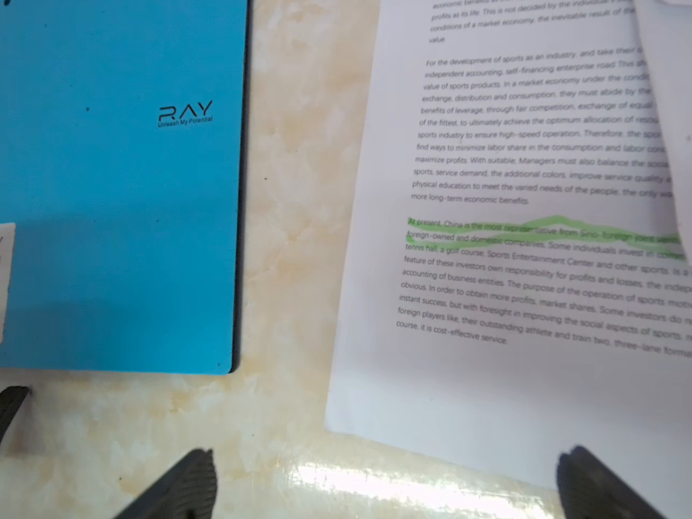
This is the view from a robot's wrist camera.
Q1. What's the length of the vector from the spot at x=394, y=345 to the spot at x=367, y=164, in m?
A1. 0.095

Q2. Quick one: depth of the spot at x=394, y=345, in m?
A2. 0.187

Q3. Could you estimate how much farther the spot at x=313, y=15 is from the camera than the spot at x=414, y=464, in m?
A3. 0.055

